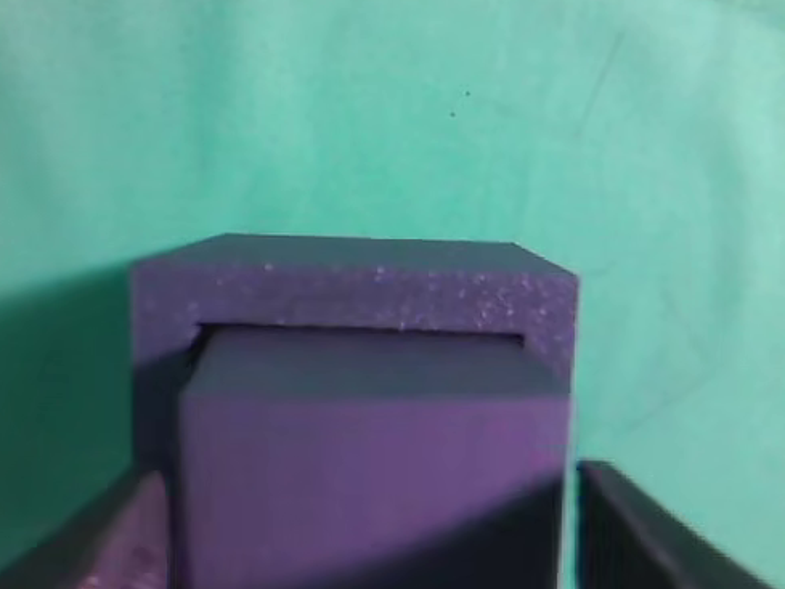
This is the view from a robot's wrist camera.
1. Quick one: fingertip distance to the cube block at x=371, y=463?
0.7 inches
